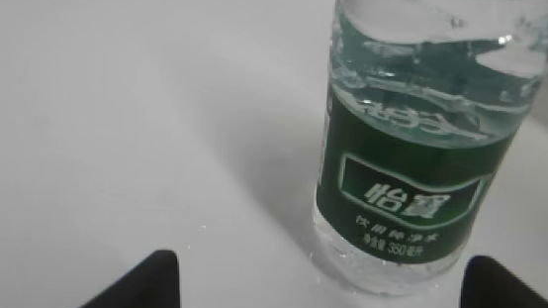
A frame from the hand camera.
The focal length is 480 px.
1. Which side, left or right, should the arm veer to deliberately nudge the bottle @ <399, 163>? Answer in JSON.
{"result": "right"}
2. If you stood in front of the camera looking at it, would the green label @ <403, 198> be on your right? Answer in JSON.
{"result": "no"}
